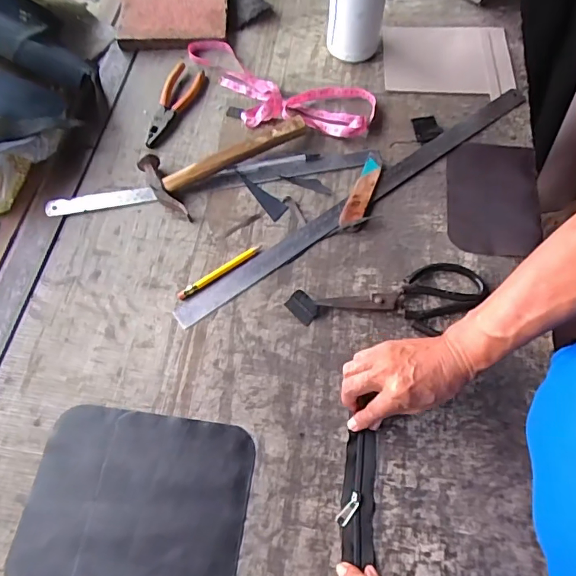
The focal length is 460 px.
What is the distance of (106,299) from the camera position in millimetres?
598

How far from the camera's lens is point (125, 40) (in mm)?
797

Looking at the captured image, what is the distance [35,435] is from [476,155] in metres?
0.693

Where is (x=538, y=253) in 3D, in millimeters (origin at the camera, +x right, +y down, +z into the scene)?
(227, -31, 420)

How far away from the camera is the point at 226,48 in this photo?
79.0 cm

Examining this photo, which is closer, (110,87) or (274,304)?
(274,304)

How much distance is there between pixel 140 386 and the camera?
0.547 metres

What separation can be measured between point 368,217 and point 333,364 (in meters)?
0.213

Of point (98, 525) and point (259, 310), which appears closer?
point (98, 525)

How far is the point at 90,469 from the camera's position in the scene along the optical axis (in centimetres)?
50.7

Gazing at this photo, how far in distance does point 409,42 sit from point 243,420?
694 mm

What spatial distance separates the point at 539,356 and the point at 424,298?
14.8 cm

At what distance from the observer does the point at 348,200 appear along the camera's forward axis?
25.54 inches

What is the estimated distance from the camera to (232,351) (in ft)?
1.844

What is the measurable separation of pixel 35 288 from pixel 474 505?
58.7 centimetres

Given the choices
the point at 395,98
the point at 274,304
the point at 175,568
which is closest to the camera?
the point at 175,568

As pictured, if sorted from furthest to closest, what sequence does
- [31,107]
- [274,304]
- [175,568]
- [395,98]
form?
1. [395,98]
2. [31,107]
3. [274,304]
4. [175,568]

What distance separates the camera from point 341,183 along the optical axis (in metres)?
0.672

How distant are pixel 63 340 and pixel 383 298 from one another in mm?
401

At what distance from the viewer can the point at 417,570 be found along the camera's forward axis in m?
0.460

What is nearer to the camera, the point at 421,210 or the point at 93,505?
the point at 93,505

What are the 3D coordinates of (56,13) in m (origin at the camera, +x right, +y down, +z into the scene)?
(-0.381, -0.451, 0.761)

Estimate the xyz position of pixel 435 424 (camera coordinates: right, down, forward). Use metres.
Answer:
(0.166, 0.154, 0.521)
